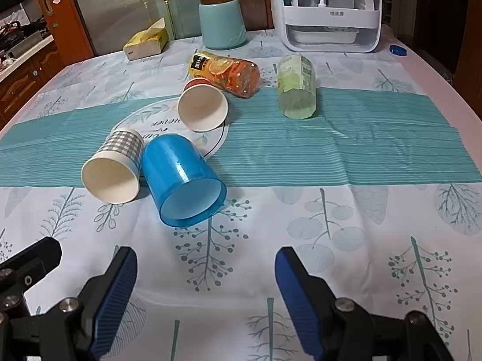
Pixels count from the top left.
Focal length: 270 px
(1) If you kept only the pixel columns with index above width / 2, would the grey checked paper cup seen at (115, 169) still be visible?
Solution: No
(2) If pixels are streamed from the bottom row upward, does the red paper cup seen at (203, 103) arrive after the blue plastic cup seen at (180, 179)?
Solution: Yes
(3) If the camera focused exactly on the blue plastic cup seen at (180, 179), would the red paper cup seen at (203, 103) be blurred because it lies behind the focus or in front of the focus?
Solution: Behind the focus
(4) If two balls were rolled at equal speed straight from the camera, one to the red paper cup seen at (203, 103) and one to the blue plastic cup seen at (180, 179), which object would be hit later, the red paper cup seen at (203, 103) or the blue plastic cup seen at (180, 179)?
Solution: The red paper cup
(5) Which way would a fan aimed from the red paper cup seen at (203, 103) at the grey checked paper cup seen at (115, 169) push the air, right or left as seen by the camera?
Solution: Left
